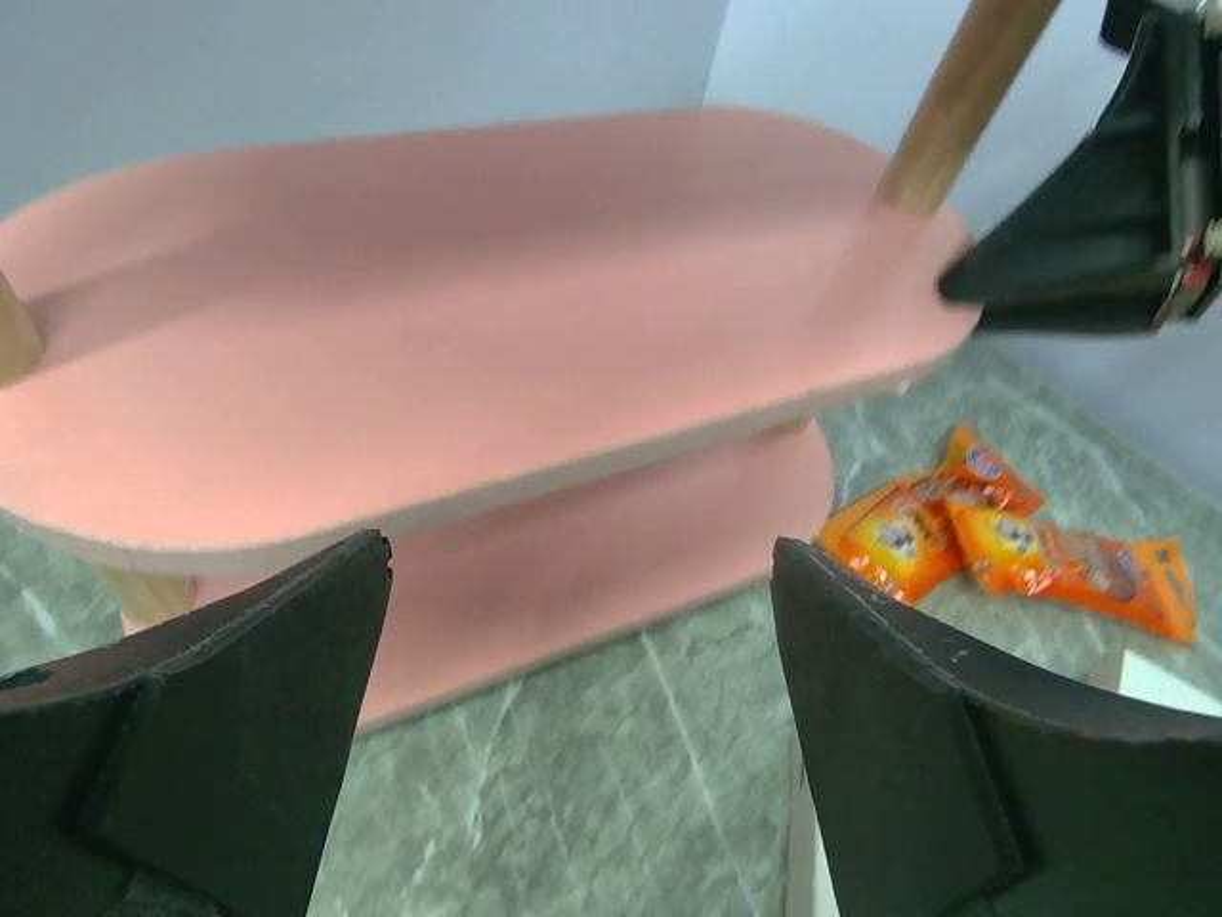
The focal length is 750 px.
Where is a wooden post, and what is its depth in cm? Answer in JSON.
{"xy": [999, 33], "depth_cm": 26.2}
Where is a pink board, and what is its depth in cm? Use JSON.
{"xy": [413, 333], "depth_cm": 24.4}
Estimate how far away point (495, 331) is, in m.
0.251
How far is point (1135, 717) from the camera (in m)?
0.065
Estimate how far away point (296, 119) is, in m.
0.509
